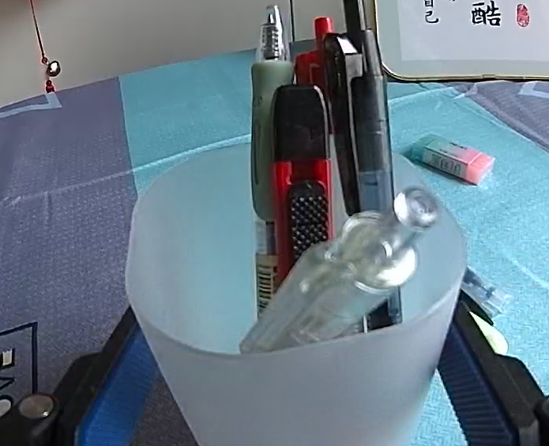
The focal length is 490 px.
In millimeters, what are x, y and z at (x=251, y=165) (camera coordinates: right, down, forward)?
(-6, -14, 116)

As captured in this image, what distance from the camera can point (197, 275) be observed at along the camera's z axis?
5.24 inches

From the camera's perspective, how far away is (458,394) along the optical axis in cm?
9.7

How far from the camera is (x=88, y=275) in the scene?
0.228 m

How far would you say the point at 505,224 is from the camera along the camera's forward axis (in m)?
0.233

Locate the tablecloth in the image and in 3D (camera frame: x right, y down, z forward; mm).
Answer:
[2, 365], at (-121, 65, 184)

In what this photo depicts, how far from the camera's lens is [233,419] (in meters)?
0.093

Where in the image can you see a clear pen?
(342, 279)

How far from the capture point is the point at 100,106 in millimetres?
391

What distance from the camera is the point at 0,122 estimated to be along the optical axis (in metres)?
0.389

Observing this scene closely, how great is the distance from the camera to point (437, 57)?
1.204ft

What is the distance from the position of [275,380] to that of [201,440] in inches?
1.65

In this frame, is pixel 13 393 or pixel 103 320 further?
pixel 103 320

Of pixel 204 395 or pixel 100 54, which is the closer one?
pixel 204 395

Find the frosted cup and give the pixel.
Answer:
[298,381]

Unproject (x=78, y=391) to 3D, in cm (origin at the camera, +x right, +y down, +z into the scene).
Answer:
(-3.8, 3.3, 8.4)

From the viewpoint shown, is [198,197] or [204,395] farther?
[198,197]

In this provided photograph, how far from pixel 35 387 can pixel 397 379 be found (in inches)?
6.08

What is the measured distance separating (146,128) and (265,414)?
295 millimetres

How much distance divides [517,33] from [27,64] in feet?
1.983
